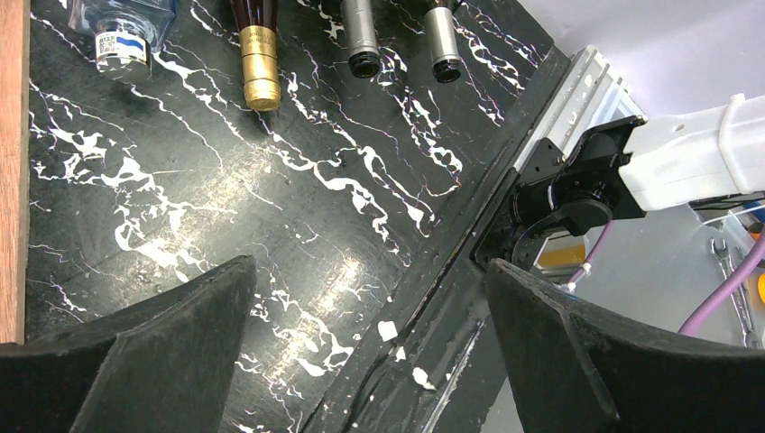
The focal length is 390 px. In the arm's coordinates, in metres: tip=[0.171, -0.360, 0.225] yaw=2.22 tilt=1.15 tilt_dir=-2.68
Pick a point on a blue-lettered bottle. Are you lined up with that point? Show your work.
Blue-lettered bottle: pixel (128, 23)
Going straight down, the gripper lands at: (277, 292)
Gap right in the image ~ -0.125 m
Gap up in the image ~ 0.176 m
Image right, in the arm's axes = (cos(yaw), sin(yaw)) = (cos(2.22), sin(2.22)) = (-0.605, 0.797)
Image up, in the arm's axes = (-sin(yaw), cos(yaw)) = (-0.797, -0.605)
Move = gap right * image right + gap up * image up = -0.125 * (-0.605, 0.797) + 0.176 * (-0.797, -0.605) = (-0.065, -0.206) m
Target = tip + move = (0.171, -0.360) + (-0.065, -0.206) = (0.106, -0.566) m
Length of the move = sqrt((-0.065)**2 + (-0.206)**2) = 0.216 m
Lined up (within 0.02 m)? 0.216 >= 0.02, so no
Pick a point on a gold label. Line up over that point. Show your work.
Gold label: pixel (256, 35)
Going straight down, the gripper lands at: (277, 292)
Gap right in the image ~ -0.040 m
Gap up in the image ~ 0.204 m
Image right, in the arm's axes = (cos(yaw), sin(yaw)) = (cos(2.22), sin(2.22)) = (-0.605, 0.797)
Image up, in the arm's axes = (-sin(yaw), cos(yaw)) = (-0.797, -0.605)
Move = gap right * image right + gap up * image up = -0.040 * (-0.605, 0.797) + 0.204 * (-0.797, -0.605) = (-0.138, -0.155) m
Target = tip + move = (0.171, -0.360) + (-0.138, -0.155) = (0.033, -0.515) m
Length of the move = sqrt((-0.138)**2 + (-0.155)**2) = 0.208 m
Lined up before moving (within 0.02 m)? 0.208 >= 0.02, so no
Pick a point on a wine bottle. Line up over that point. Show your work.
Wine bottle: pixel (364, 58)
Going straight down, the gripper lands at: (277, 292)
Gap right in the image ~ 0.052 m
Gap up in the image ~ 0.202 m
Image right, in the arm's axes = (cos(yaw), sin(yaw)) = (cos(2.22), sin(2.22)) = (-0.605, 0.797)
Image up, in the arm's axes = (-sin(yaw), cos(yaw)) = (-0.797, -0.605)
Move = gap right * image right + gap up * image up = 0.052 * (-0.605, 0.797) + 0.202 * (-0.797, -0.605) = (-0.192, -0.081) m
Target = tip + move = (0.171, -0.360) + (-0.192, -0.081) = (-0.021, -0.441) m
Length of the move = sqrt((-0.192)**2 + (-0.081)**2) = 0.208 m
Lined up before moving (within 0.02 m)? 0.208 >= 0.02, so no
